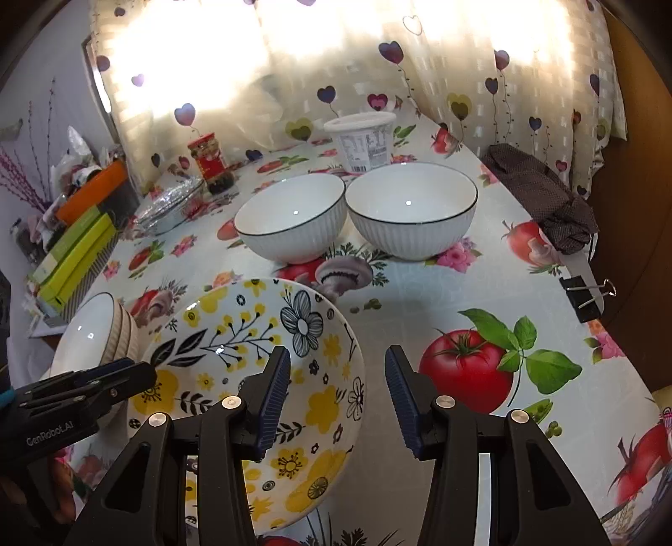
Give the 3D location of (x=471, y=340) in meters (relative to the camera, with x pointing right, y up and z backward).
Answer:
(0.099, -0.040, -0.167)

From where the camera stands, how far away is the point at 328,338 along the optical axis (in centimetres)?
15.8

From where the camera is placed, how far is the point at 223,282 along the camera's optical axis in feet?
0.919

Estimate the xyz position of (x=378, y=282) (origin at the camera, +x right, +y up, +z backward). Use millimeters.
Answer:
(38, 3, -227)

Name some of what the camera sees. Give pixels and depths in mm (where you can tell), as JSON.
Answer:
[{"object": "binder clip", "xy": [586, 294]}, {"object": "white plastic tub", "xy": [364, 141], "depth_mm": 338}, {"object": "dark folded cloth", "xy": [542, 202], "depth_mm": 426}, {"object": "red-labelled jar", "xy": [210, 162], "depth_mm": 455}]

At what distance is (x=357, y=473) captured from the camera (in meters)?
0.126

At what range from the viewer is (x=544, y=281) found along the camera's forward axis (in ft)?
0.589

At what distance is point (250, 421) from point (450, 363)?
140 mm

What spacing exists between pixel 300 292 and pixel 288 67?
1.889 ft

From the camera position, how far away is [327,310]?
15.6 centimetres

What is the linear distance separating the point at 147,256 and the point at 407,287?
0.467m

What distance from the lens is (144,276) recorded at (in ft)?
1.157

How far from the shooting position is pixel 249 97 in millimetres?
480

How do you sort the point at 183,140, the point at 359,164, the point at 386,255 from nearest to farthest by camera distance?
the point at 386,255 → the point at 359,164 → the point at 183,140

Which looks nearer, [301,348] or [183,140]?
[301,348]

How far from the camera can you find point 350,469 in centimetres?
12.9

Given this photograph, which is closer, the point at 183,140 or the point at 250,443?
the point at 250,443
